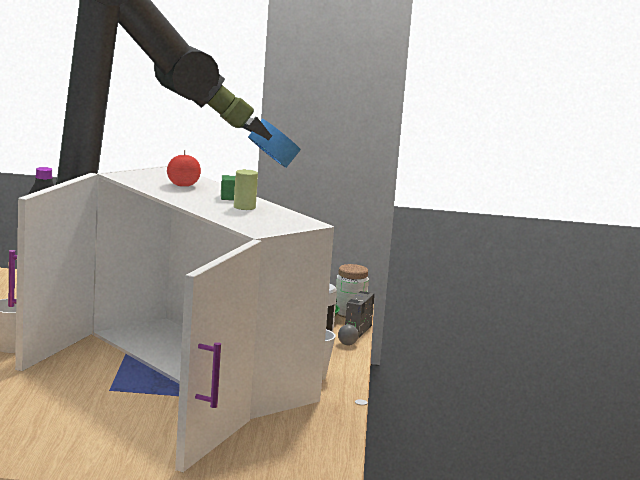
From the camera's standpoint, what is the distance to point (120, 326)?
9.042 ft

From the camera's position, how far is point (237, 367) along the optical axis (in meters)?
2.297

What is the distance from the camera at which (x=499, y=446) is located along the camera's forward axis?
4485 millimetres

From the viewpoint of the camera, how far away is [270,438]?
2.328 m

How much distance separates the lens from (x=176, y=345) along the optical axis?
2684 millimetres

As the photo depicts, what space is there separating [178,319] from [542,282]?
142.02 inches

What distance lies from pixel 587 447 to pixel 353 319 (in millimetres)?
1948

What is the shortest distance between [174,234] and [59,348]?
1.042 ft

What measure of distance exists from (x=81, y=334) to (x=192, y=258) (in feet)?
0.816

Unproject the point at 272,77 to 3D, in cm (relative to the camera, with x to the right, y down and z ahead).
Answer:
(-15.8, -53.9, 482.5)

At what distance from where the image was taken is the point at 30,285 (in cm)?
249.3

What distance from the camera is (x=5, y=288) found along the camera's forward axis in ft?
9.664

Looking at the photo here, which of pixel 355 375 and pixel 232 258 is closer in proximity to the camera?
pixel 232 258

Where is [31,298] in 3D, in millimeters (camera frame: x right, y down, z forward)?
(-496, 101, 2503)

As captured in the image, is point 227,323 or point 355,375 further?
point 355,375

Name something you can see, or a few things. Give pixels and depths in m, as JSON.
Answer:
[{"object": "ball", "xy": [348, 334], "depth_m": 2.750}, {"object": "box", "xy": [360, 311], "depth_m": 2.797}]

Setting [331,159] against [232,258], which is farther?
[331,159]

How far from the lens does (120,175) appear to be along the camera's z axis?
2639mm
